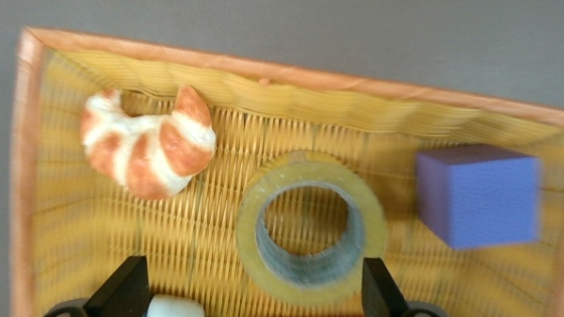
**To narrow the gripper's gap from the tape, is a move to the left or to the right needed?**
right

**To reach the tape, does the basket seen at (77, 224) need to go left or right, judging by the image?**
right

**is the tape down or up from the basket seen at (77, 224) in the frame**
down

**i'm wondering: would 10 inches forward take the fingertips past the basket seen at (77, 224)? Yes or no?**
yes

